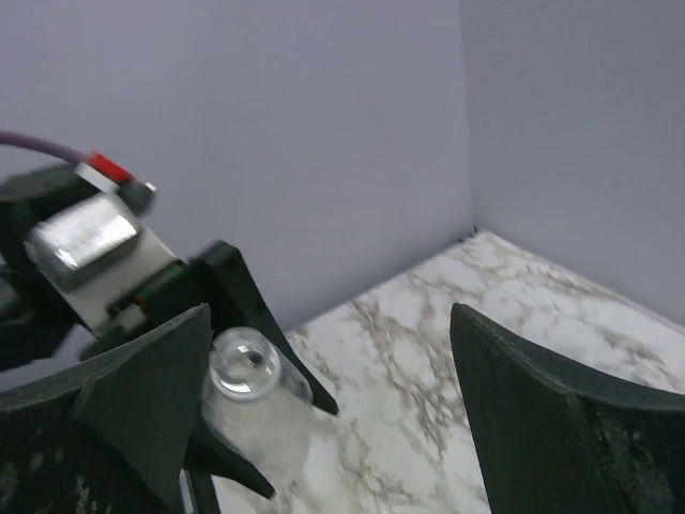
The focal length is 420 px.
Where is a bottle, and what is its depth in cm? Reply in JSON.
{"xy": [255, 395], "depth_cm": 18.3}
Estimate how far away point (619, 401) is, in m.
0.062
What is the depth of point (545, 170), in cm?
75.4
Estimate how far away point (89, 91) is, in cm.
53.7
